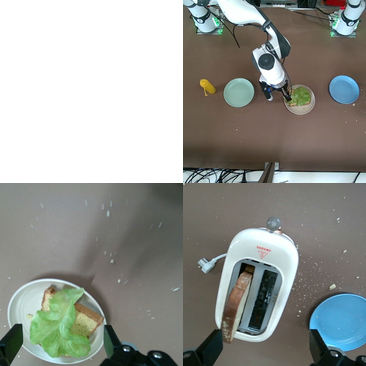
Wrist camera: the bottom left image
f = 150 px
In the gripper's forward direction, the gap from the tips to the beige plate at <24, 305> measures 139 mm.
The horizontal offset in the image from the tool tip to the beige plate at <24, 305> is 91 mm to the left.
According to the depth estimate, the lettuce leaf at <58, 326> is 247 mm from the camera.
